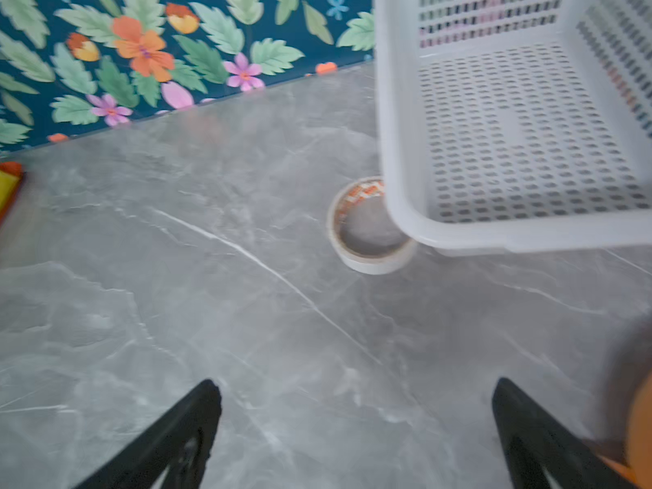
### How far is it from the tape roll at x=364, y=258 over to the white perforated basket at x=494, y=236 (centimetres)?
11.7 cm

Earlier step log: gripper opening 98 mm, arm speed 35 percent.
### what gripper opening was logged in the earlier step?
The logged gripper opening was 98 mm.

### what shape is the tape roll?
It's a ring with an open center.

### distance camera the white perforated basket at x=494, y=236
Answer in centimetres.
13.2 cm

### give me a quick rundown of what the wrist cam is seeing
A grey marbled surface with a roll of tape lying on it, partly tucked under the rim of a white perforated plastic basket. Dark gripper fingers show at the bottom, with something orange at the lower right edge. A teal floral-patterned material runs along the top left, and a small red and yellow item is cut off at the left edge.

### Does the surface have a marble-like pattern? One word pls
Yes

